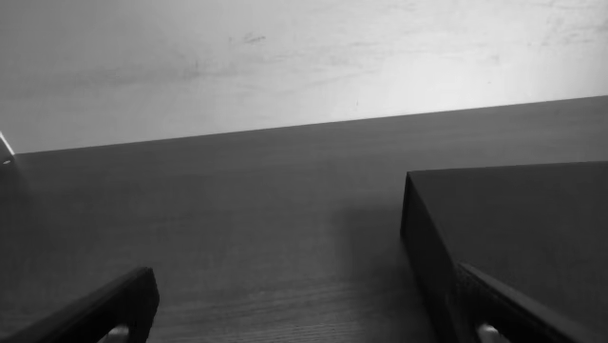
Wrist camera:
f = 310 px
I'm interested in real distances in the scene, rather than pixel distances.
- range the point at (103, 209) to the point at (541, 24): 0.78 meters
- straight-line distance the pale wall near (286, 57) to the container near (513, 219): 0.45 meters
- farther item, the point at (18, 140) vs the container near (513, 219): The point at (18, 140)
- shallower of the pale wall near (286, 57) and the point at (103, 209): The point at (103, 209)
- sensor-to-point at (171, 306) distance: 0.29 meters
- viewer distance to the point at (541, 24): 0.55 meters
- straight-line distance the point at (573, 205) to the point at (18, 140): 0.86 meters
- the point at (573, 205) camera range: 0.24 meters
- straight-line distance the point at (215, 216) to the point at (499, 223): 0.31 meters
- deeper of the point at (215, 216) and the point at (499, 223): The point at (215, 216)
